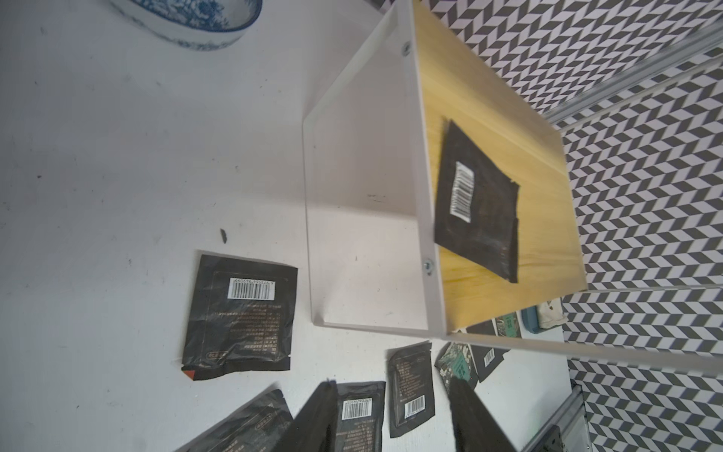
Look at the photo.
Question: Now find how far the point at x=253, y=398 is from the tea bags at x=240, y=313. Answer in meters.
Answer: 0.076 meters

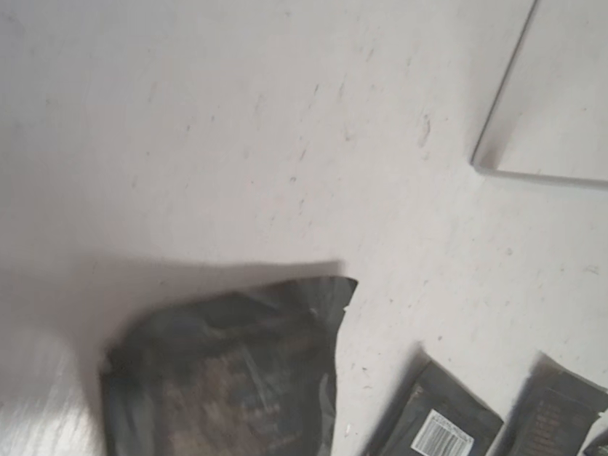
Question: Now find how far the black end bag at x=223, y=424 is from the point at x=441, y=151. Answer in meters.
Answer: 0.107 meters

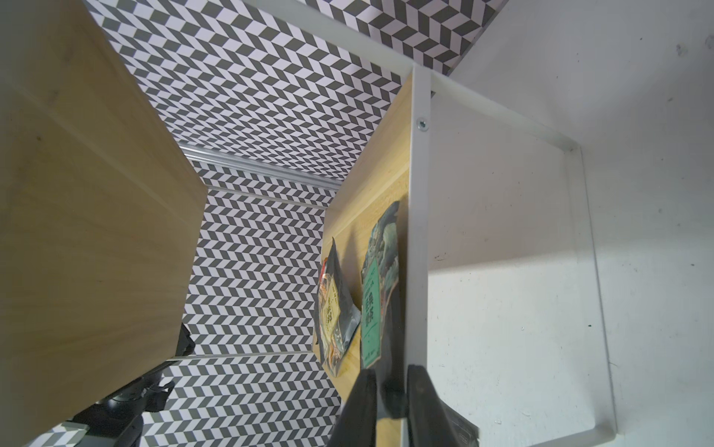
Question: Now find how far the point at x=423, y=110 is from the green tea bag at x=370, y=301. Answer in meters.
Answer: 0.092 meters

